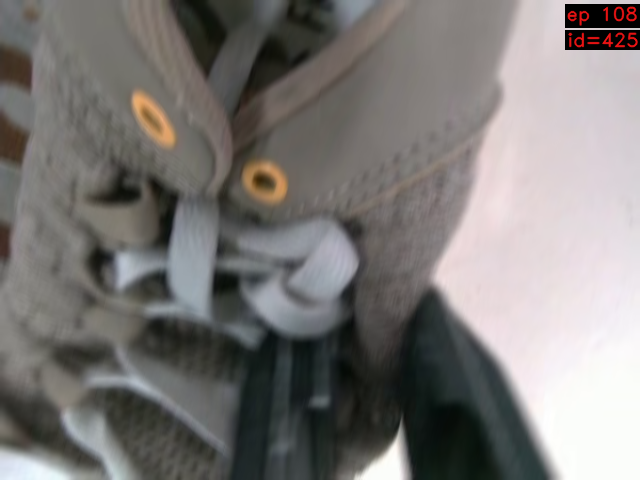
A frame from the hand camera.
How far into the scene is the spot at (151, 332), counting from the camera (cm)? I'd estimate 7.8cm.
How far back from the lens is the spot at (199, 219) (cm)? Roughly 6.5cm.
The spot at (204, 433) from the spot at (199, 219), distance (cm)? It's about 4.4cm.
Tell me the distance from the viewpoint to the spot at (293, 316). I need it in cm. 6.7cm from the camera.
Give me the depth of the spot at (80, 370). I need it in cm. Looks like 8.3cm.
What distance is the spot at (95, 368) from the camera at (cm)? Approximately 8.3cm.
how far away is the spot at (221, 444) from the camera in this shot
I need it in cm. The camera is 7.5cm from the spot at (221, 444).
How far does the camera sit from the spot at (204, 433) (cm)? About 7.7cm from the camera.
